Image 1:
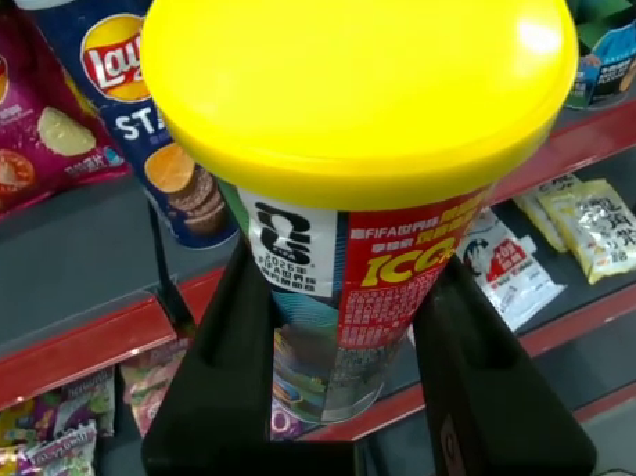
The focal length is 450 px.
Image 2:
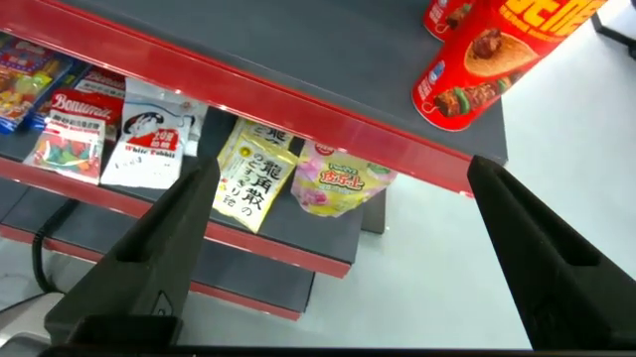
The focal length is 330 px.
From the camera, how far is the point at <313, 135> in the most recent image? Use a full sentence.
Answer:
The point at <313, 135> in the most recent image has a depth from the camera of 12.1 inches.
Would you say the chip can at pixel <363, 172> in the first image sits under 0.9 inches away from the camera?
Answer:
no
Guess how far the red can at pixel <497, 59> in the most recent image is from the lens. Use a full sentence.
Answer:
The scene depth at the red can at pixel <497, 59> in the most recent image is 9.5 inches.
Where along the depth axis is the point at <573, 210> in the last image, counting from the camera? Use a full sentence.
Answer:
The image puts the point at <573, 210> in the last image at a depth of 67.5 inches.
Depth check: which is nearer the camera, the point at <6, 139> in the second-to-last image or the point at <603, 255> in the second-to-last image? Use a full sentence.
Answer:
Of the point at <6, 139> in the second-to-last image and the point at <603, 255> in the second-to-last image, the shallower in depth is the point at <6, 139> in the second-to-last image.
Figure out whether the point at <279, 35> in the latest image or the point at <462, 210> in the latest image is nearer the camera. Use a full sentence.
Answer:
For the point at <462, 210> in the latest image versus the point at <279, 35> in the latest image, closer to the camera is the point at <279, 35> in the latest image.
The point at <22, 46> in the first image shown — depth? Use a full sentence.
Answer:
The distance between the camera and the point at <22, 46> in the first image shown comes out to 17.1 inches.
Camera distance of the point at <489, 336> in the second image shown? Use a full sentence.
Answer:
Looking through the camera, the point at <489, 336> in the second image shown is about 50.0 inches away.
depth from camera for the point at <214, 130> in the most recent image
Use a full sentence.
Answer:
The estimated depth of the point at <214, 130> in the most recent image from the camera is 29.3 inches.
